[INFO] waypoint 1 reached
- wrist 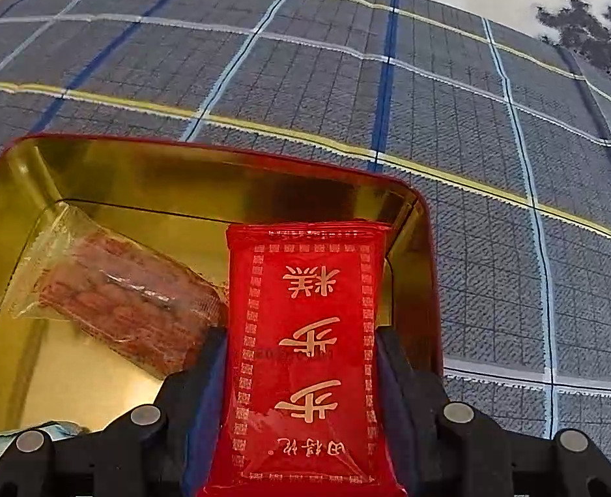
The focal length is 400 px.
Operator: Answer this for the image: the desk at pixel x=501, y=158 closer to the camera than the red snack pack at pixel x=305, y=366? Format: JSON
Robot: {"answer": false}
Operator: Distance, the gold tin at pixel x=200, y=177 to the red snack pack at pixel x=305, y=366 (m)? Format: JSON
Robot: {"answer_m": 0.091}
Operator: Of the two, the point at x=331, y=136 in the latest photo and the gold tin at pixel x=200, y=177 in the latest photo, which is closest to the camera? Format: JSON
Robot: {"answer": "gold tin at pixel x=200, y=177 in the latest photo"}
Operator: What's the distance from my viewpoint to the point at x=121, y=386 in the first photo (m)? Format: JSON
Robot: {"answer_m": 0.141}
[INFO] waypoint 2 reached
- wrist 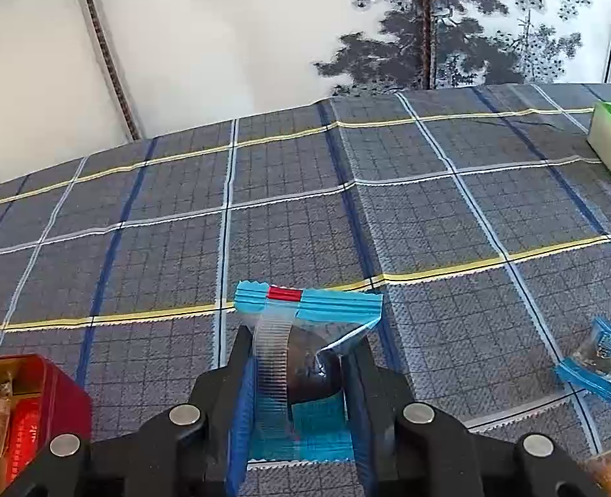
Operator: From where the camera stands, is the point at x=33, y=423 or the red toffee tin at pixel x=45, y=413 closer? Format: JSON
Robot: {"answer": "red toffee tin at pixel x=45, y=413"}
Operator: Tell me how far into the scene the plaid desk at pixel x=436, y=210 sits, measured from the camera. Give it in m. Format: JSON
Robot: {"answer_m": 0.314}
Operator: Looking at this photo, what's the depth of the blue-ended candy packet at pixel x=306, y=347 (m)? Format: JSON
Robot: {"answer_m": 0.107}
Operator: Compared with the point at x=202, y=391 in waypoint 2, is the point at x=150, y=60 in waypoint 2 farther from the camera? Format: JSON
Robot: {"answer": true}
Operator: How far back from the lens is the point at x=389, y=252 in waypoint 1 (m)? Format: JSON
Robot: {"answer_m": 0.166}
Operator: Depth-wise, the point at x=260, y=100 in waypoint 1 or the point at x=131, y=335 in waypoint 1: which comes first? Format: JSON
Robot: {"answer": "point at x=131, y=335 in waypoint 1"}
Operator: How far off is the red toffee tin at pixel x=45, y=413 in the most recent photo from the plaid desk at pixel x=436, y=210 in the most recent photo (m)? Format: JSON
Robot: {"answer_m": 0.310}
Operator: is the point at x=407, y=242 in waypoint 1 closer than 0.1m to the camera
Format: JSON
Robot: {"answer": false}
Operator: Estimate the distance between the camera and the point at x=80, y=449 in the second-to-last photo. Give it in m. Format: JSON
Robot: {"answer_m": 0.066}
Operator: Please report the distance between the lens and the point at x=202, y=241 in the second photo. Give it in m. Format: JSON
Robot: {"answer_m": 0.324}
